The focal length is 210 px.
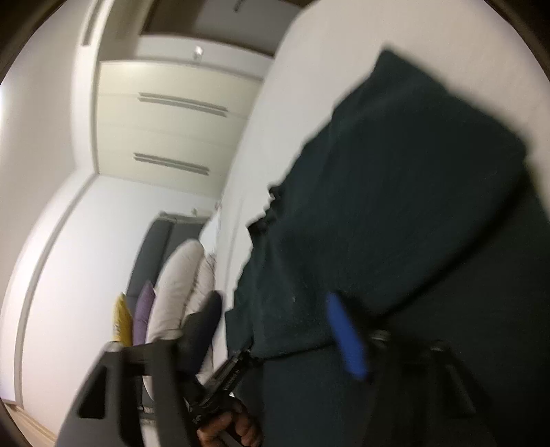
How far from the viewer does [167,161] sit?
222.2 centimetres

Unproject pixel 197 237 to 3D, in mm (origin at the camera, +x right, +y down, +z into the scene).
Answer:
(-758, -12, 1942)

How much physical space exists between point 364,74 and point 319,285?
18.7 cm

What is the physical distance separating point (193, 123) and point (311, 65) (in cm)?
212.5

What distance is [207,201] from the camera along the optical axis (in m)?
2.645

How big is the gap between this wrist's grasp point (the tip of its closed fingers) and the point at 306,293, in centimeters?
2.6

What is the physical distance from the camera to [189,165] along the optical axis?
7.600ft

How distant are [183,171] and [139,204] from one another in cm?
68.7

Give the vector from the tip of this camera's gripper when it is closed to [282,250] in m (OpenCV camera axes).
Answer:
(0.004, -0.027, 0.039)

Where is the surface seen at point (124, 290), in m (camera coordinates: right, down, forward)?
(-1.397, 0.483, 1.540)

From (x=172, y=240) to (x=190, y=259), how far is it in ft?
3.276

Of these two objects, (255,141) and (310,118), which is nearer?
(310,118)

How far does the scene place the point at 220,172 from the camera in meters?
2.443

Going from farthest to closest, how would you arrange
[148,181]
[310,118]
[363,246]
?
[148,181], [310,118], [363,246]

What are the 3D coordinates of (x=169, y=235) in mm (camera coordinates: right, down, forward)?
(-1043, -33, 1896)

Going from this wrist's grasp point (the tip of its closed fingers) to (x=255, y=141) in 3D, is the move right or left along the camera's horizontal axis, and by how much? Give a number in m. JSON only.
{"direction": "left", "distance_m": 0.071}

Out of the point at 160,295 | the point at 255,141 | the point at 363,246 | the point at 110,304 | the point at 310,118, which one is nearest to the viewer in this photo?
the point at 363,246

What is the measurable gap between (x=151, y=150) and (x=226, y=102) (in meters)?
1.078

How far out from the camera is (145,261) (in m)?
1.639

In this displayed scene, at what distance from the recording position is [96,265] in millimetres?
1520

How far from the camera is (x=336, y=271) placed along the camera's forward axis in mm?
126

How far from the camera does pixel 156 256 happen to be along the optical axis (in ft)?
5.597

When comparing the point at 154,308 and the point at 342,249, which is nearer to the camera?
the point at 342,249

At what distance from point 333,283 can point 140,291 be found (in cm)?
181.2

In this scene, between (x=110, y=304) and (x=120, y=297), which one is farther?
(x=110, y=304)

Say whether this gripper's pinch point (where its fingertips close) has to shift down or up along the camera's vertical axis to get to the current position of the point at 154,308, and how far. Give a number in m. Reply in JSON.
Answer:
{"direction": "down", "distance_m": 0.273}

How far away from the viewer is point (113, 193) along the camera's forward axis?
208.8 cm
